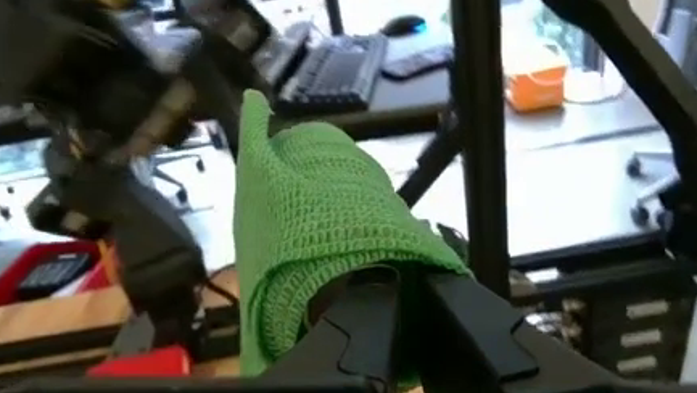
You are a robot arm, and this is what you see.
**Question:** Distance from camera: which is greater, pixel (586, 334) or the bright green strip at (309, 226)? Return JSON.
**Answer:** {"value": "pixel (586, 334)"}

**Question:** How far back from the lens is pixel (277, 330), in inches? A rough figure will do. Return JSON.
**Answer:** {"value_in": 4}

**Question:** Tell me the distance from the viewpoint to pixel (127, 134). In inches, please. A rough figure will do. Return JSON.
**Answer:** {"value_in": 13}

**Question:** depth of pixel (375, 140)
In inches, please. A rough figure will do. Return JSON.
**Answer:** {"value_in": 35}

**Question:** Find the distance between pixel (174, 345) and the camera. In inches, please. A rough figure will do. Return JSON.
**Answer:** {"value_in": 23}

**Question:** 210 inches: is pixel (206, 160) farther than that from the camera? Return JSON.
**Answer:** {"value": false}

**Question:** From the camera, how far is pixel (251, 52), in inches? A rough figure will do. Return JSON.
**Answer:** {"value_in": 13}

